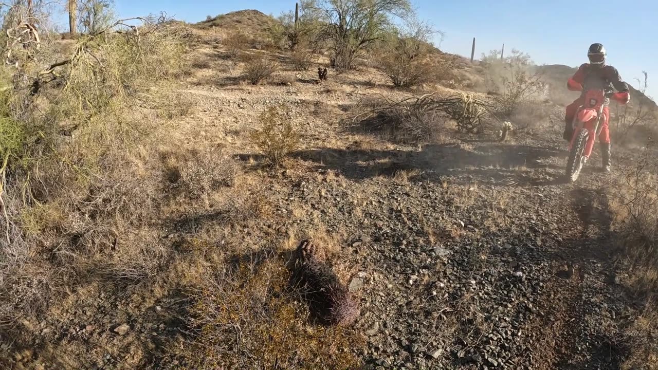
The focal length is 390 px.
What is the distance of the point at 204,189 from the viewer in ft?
19.6

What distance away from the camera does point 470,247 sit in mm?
4852

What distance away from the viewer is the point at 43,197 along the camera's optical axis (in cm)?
545

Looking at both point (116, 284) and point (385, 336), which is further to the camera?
point (116, 284)

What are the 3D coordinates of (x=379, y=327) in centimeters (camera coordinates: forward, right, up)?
(389, 50, -141)

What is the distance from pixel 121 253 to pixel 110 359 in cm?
161

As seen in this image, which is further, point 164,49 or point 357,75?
point 357,75

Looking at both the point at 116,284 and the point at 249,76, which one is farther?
the point at 249,76

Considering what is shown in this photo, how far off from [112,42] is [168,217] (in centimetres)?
262

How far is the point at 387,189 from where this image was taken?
6277 millimetres

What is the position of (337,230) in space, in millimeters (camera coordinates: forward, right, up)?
(5262, 121, -617)

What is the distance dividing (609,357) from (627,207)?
8.46 ft

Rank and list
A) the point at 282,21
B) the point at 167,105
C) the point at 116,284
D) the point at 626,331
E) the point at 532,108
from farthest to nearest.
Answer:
the point at 282,21 > the point at 532,108 > the point at 167,105 > the point at 116,284 > the point at 626,331

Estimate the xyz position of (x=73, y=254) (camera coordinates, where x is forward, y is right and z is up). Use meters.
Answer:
(4.89, -3.19, -0.87)

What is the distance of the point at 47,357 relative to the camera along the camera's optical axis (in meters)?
3.88

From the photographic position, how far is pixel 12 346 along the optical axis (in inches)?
160

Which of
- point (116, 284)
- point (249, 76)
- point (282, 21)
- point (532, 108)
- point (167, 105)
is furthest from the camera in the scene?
point (282, 21)

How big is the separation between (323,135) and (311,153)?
1150mm

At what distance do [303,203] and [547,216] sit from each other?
339 centimetres

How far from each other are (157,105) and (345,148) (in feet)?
11.5

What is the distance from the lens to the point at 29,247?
495 centimetres

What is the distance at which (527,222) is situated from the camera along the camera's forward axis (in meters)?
5.23

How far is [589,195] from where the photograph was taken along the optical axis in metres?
5.68
